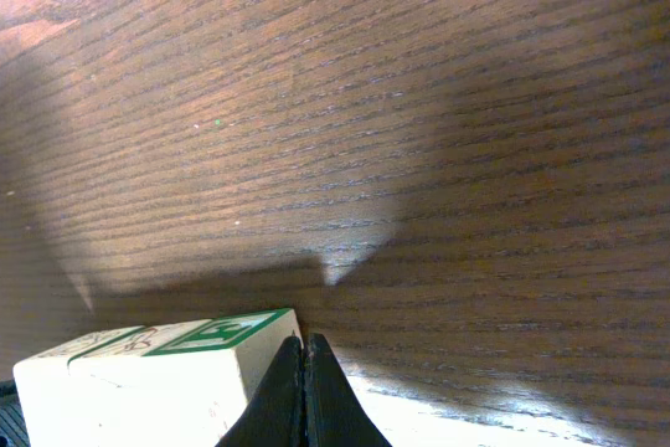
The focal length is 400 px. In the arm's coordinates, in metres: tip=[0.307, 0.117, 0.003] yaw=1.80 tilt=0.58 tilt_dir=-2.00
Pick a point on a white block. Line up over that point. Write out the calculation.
White block: at (140, 385)
Where the gripper would land: (319, 348)
Gap right in the image ~ -0.034 m
Gap up in the image ~ -0.005 m
Image right, in the arm's axes = (cos(yaw), sin(yaw)) = (cos(1.80), sin(1.80)) = (-0.227, 0.974)
Image up, in the arm's axes = (-sin(yaw), cos(yaw)) = (-0.974, -0.227)
Move = gap right * image right + gap up * image up = -0.034 * (-0.227, 0.974) + (-0.005) * (-0.974, -0.227) = (0.013, -0.032) m
Target = tip + move = (0.307, 0.117) + (0.013, -0.032) = (0.320, 0.085) m
Length of the move = sqrt(0.013**2 + (-0.032)**2) = 0.035 m
Already lined up (within 0.02 m)? 0.035 >= 0.02, so no
